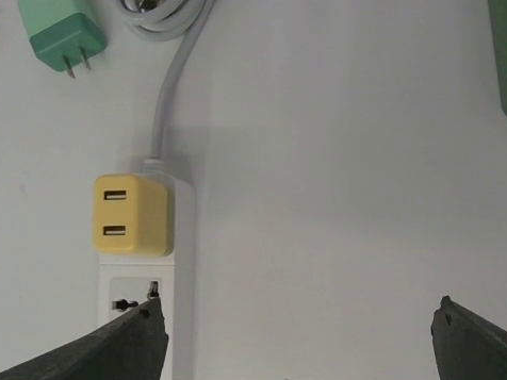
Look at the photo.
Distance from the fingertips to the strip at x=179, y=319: 153 mm.
